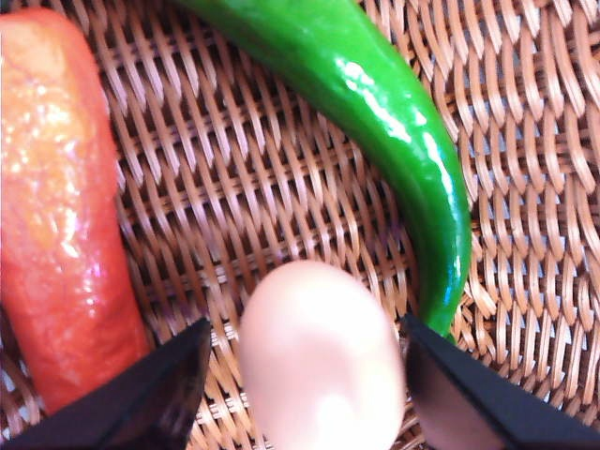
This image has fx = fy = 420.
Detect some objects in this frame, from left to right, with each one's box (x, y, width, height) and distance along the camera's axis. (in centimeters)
brown wicker basket: [0, 0, 600, 450], 13.2 cm
red sausage: [0, 8, 148, 405], 9.9 cm
green chili pepper: [177, 0, 294, 336], 10.4 cm

